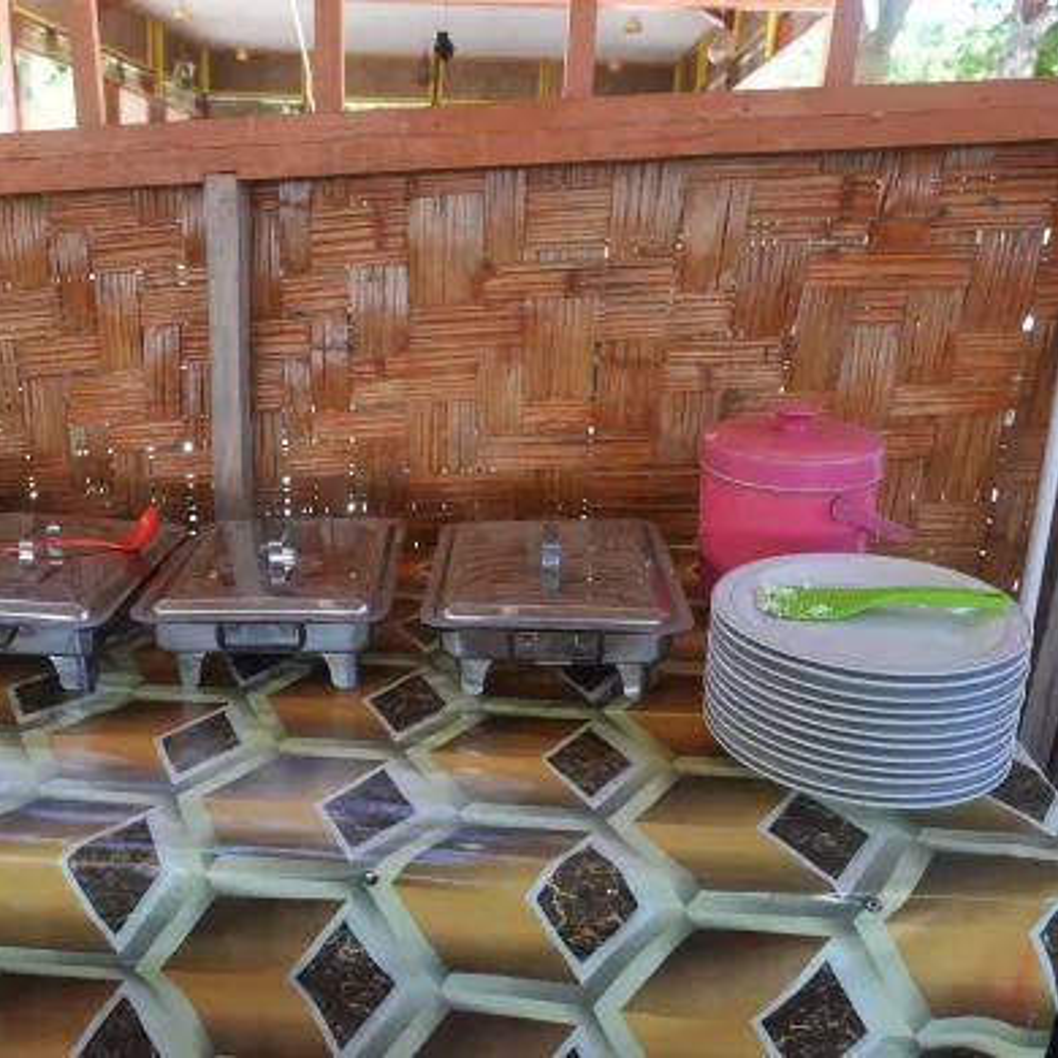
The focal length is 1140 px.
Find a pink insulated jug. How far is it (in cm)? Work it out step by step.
Position in the image: (788, 489)
Edge pixels: (698, 514), (883, 465)
Size in pixels = √((883 - 698)² + (514 - 465)²) = 191 px
Actual size ≈ 21.2 cm
Depth = focal length · actual size / size in pixels = 1140 · 21.2 / 191 = 126.5 cm
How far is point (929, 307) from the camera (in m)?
1.452
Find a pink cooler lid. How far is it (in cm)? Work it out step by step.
Position in the image: (793, 451)
Edge pixels: (703, 446), (883, 457)
Size in pixels = √((883 - 703)² + (457 - 446)²) = 180 px
Actual size ≈ 19.8 cm
Depth = focal length · actual size / size in pixels = 1140 · 19.8 / 180 = 125.4 cm
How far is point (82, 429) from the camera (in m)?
1.607
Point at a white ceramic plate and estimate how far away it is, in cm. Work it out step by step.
Position in the image: (864, 682)
Edge pixels: (709, 649), (1021, 682)
Size in pixels = √((1021 - 709)² + (682 - 649)²) = 314 px
Actual size ≈ 27.6 cm
Depth = focal length · actual size / size in pixels = 1140 · 27.6 / 314 = 100.2 cm
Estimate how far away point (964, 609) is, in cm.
110.2
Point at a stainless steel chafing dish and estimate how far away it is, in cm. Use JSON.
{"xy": [20, 592], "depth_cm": 120.9}
